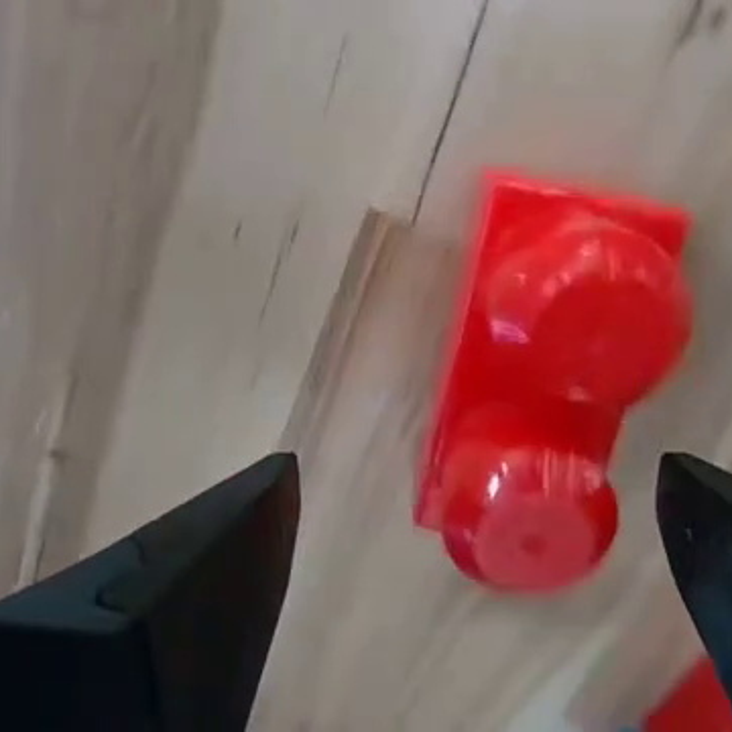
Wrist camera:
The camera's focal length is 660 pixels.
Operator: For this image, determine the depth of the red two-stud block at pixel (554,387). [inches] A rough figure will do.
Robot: About 4 in.
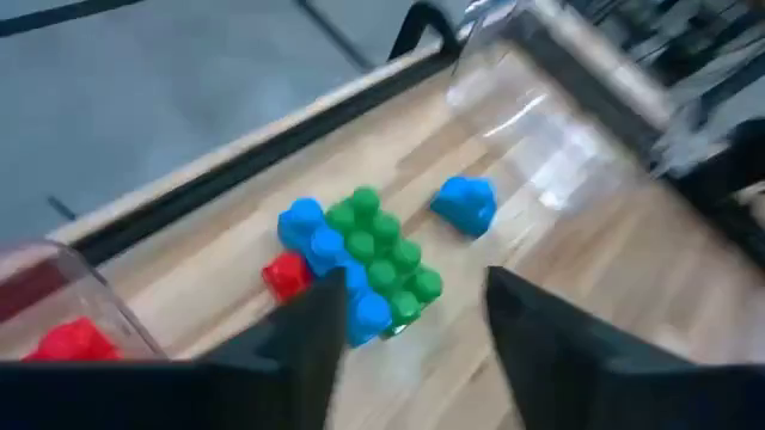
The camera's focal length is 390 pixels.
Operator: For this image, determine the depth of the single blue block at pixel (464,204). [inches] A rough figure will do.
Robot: About 16 in.
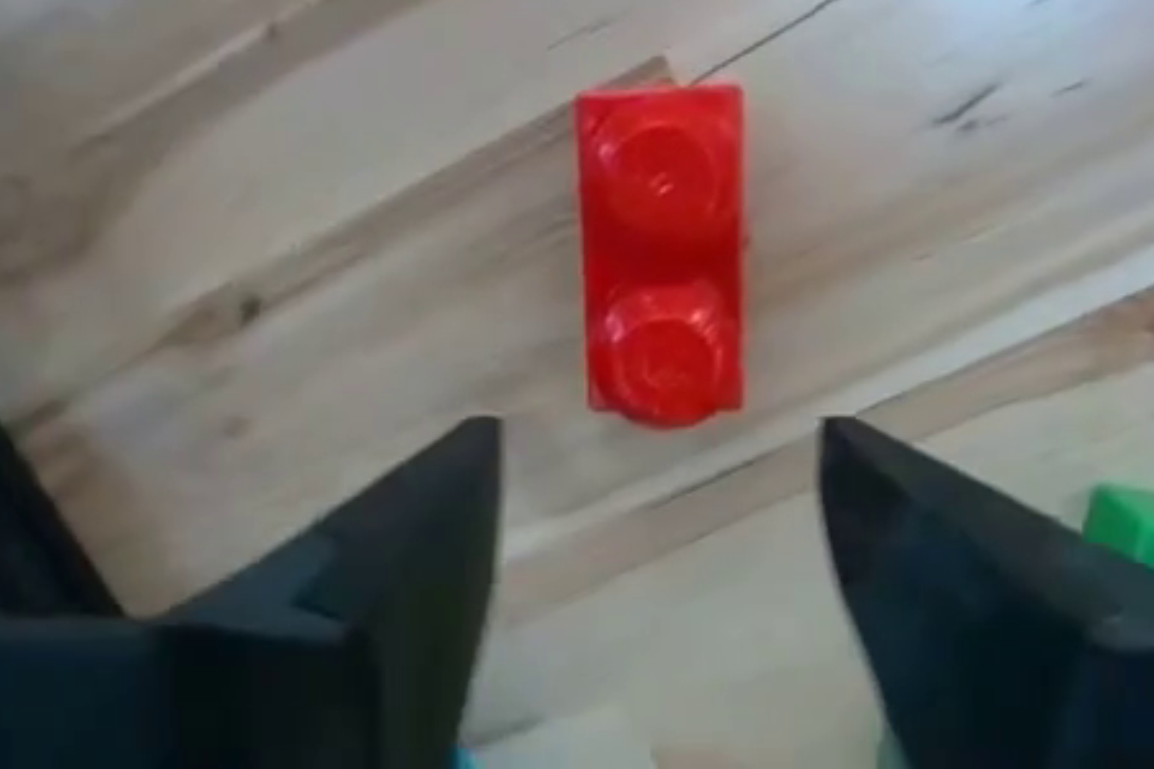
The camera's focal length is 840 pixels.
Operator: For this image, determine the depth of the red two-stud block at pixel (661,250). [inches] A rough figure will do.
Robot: About 6 in.
